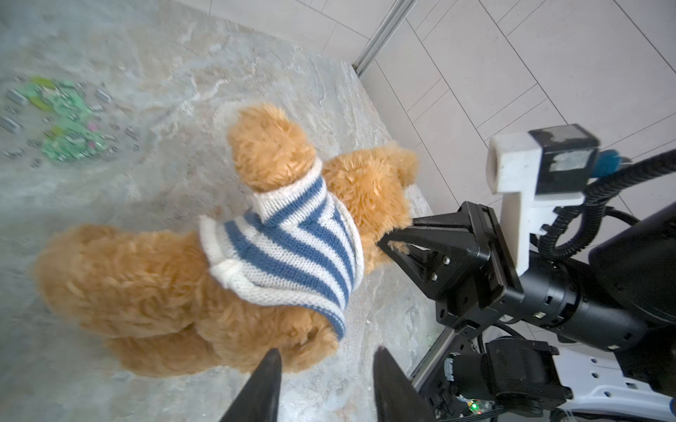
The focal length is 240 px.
- If the camera were rotated 180 degrees about its viewing axis, would the teddy bear appear to the right of the gripper?
= yes
- If the camera pans left, does the teddy bear leave the frame earlier or later than whatever is at the centre right now?
= later
